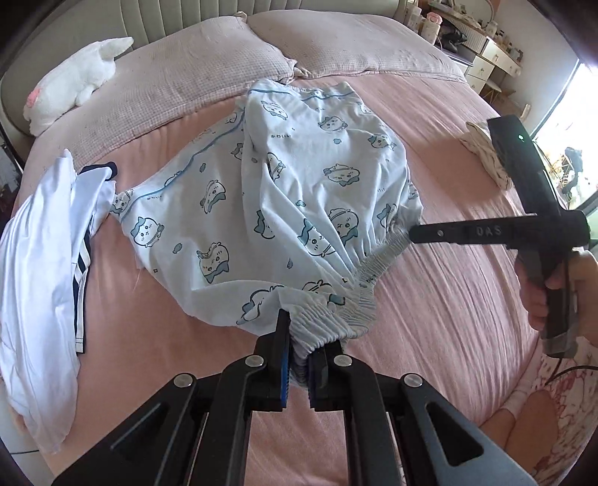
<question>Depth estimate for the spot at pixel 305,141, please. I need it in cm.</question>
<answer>23.4</answer>
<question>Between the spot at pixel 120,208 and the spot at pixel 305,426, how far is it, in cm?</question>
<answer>30.0</answer>
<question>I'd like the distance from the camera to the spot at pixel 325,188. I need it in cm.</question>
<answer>21.5</answer>
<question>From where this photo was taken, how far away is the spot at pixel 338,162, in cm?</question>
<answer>22.9</answer>
